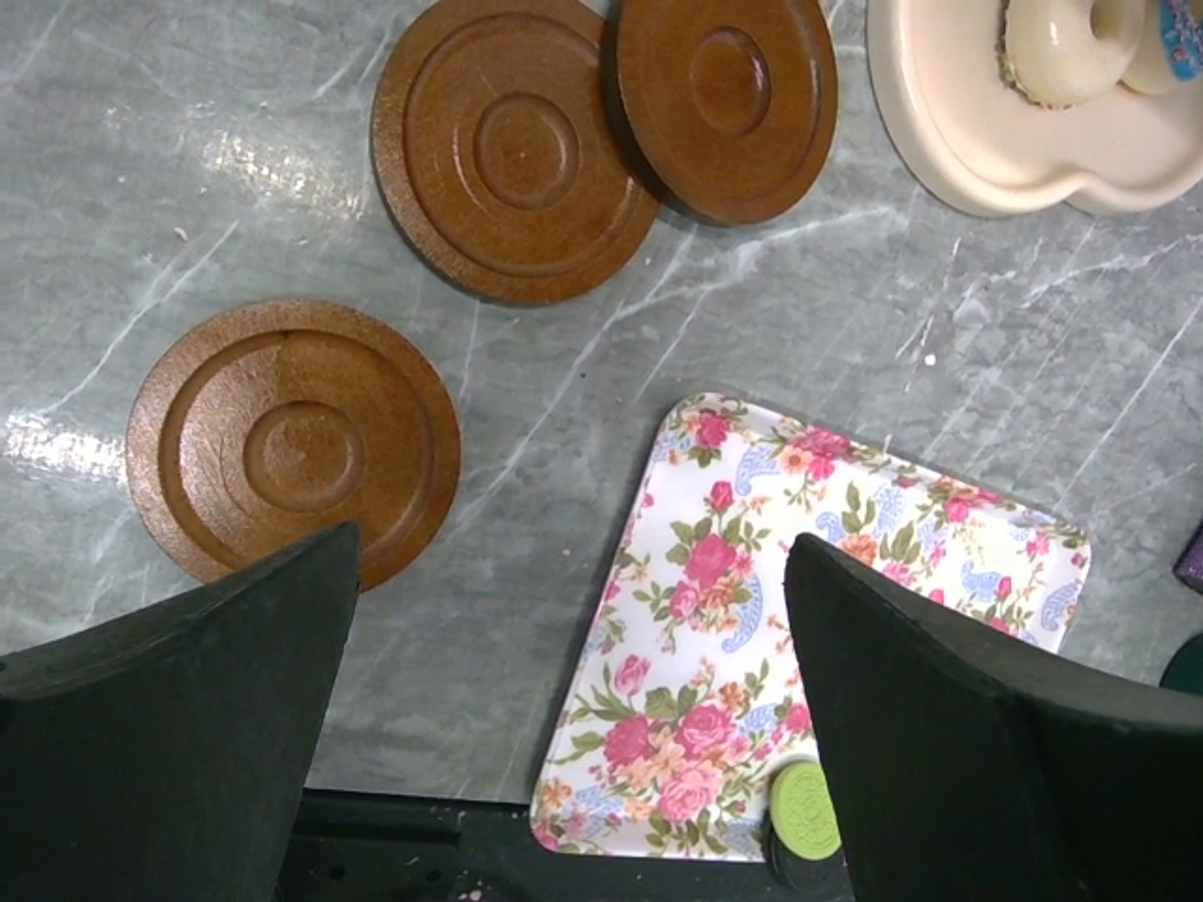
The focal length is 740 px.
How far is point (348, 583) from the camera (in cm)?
14.4
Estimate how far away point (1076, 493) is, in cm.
43.2
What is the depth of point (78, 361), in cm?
23.6
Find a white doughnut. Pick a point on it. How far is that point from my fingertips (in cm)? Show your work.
Where the fingertips would meet: pixel (569, 543), depth: about 14.9 cm
White doughnut: pixel (1072, 47), depth: about 32.5 cm
Forward = object depth - fingertip depth = 32.5 - 14.9 = 17.6 cm
Right of the fingertips: about 21.8 cm
Down from the fingertips: about -20.0 cm
Total distance = sqrt(forward^2 + right^2 + down^2) = sqrt(17.6^2 + 21.8^2 + (-20.0)^2) = 34.4 cm
